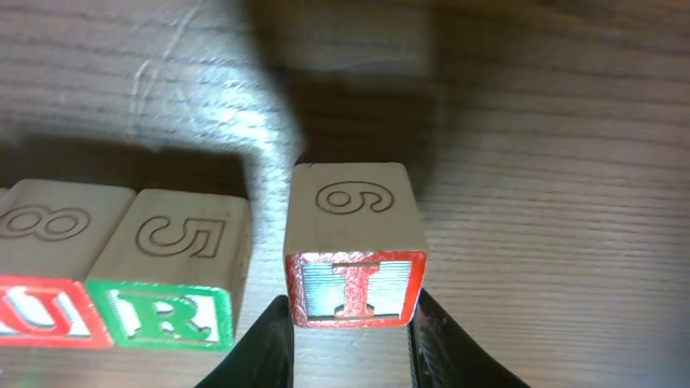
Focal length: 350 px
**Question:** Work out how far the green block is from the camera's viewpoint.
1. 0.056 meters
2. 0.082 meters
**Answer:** 2

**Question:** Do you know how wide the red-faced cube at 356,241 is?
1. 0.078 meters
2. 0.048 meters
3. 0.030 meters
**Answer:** 3

